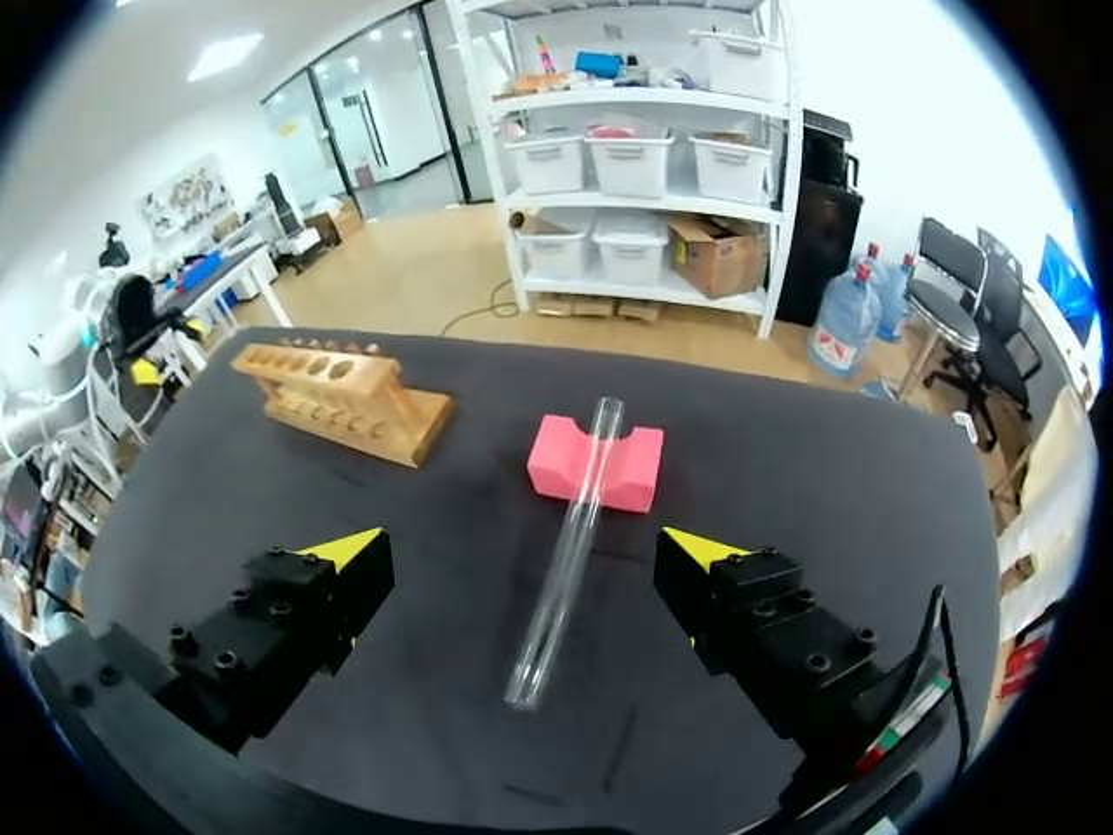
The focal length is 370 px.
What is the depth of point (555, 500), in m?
0.244
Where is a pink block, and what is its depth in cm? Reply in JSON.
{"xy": [637, 467], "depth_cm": 20.8}
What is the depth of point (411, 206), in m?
3.611
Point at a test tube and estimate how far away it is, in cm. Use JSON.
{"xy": [564, 559], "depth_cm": 21.5}
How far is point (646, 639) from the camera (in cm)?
17.1
